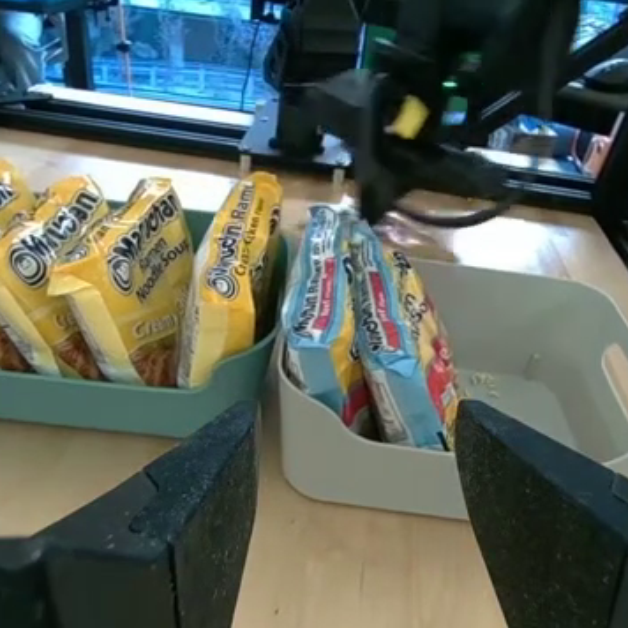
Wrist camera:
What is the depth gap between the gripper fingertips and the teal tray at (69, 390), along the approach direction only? Approximately 0.168 metres
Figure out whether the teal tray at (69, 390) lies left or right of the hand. Left
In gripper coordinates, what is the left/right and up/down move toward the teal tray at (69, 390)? 0.131 metres to the left, 0.078 metres down
